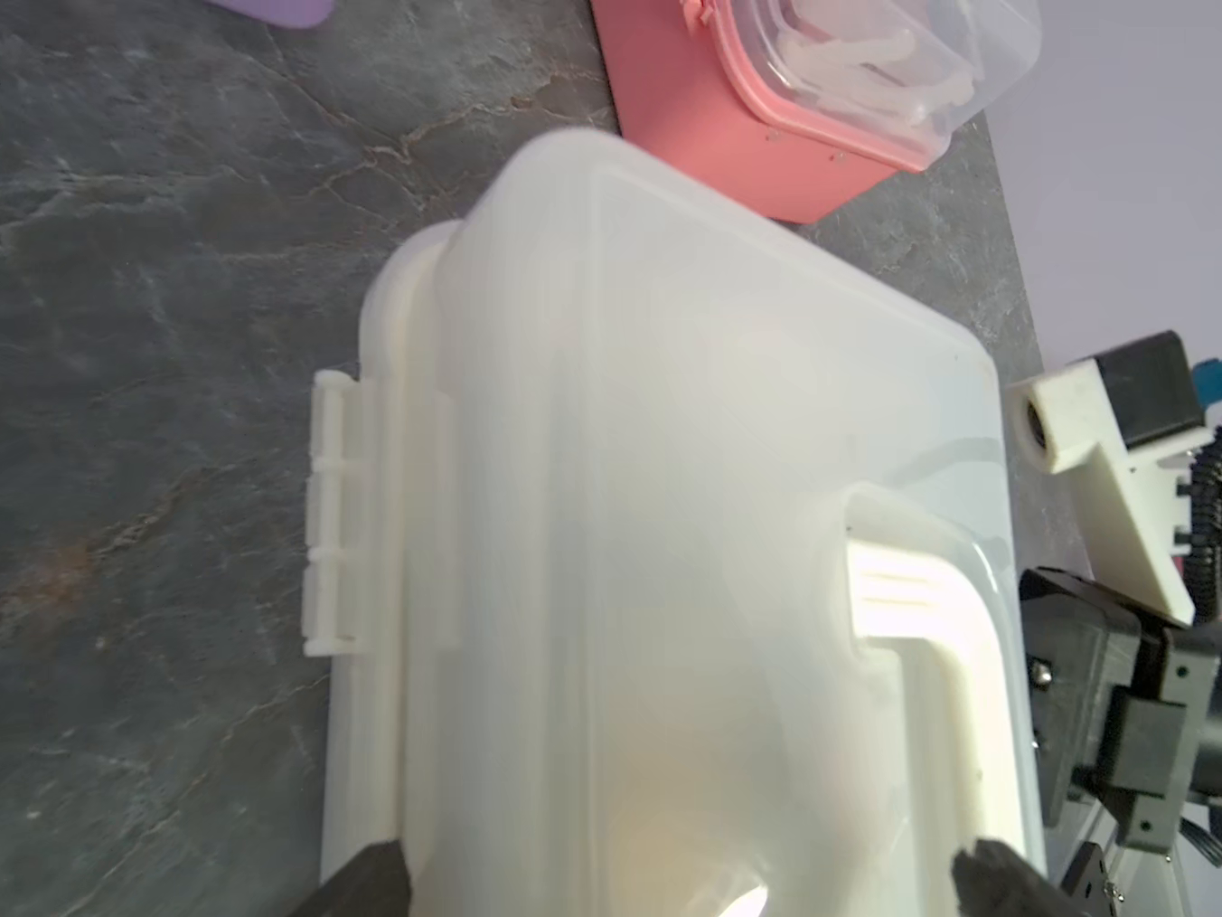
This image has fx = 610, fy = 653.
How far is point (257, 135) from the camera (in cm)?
17.5
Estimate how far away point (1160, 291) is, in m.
0.546
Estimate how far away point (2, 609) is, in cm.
13.2
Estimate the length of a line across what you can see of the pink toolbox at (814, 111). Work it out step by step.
Physical size ≈ 16.0 cm
Edge pixels: (617, 111), (979, 111)
Apparent size = 979 − 617 = 362 px
